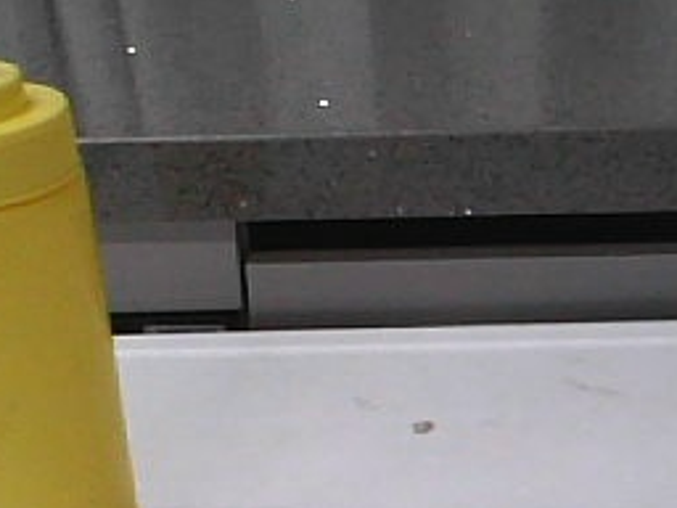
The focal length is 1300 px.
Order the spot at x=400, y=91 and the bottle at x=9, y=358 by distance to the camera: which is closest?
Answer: The bottle at x=9, y=358.
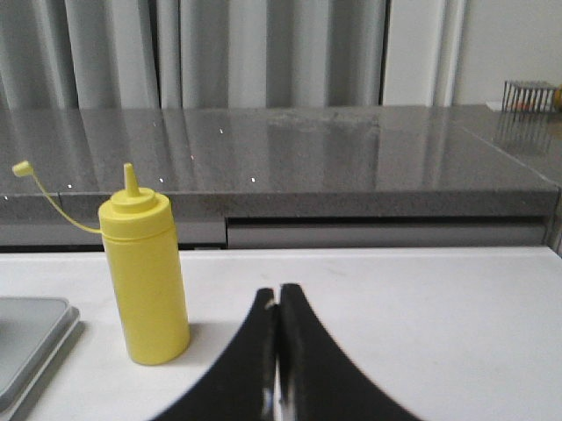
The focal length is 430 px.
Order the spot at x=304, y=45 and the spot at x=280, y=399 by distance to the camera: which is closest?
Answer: The spot at x=280, y=399.
